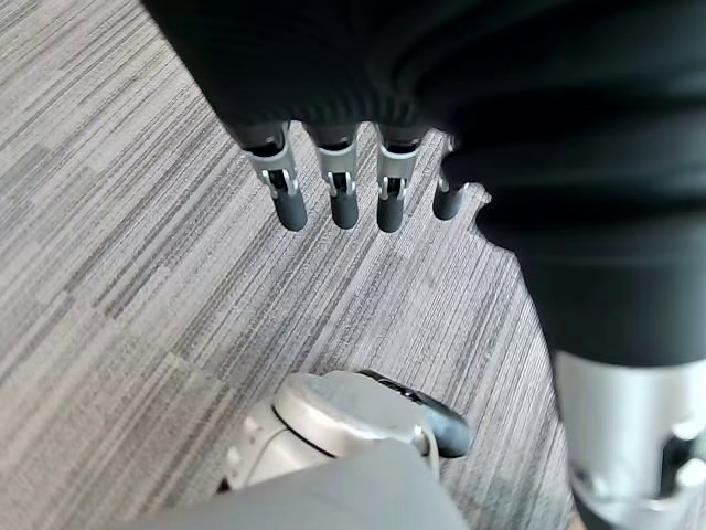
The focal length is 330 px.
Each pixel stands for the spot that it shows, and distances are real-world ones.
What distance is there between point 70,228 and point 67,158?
0.418 ft

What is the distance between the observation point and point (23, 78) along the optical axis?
578 mm

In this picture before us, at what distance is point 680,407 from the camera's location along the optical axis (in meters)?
0.070

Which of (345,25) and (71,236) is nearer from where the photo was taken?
(345,25)

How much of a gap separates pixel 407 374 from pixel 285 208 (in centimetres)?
39.1

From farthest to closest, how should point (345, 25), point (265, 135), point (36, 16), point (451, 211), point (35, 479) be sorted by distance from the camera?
point (36, 16) → point (35, 479) → point (451, 211) → point (265, 135) → point (345, 25)

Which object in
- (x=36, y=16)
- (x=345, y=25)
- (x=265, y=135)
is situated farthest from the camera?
(x=36, y=16)

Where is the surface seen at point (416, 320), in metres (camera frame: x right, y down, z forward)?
(0.084, 0.070, 0.514)

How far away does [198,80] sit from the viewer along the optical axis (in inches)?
3.04

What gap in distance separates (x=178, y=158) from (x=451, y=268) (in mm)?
490

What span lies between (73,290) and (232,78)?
1.825ft

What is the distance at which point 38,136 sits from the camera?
1.789 ft

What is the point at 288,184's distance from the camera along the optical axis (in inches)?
5.46

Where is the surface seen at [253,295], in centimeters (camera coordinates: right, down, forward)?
(-16.3, 3.0, 50.0)

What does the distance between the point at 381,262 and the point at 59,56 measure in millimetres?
697

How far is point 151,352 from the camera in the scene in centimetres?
45.9

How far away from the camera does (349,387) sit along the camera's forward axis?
25.2cm

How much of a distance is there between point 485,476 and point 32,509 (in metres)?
0.571

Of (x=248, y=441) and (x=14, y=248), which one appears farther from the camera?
(x=14, y=248)

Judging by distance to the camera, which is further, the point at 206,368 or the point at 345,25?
the point at 206,368

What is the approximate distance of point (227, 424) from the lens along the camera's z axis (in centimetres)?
44.1

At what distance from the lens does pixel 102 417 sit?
42.9 cm

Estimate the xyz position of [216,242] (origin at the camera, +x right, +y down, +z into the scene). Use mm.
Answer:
(-227, -51, 520)
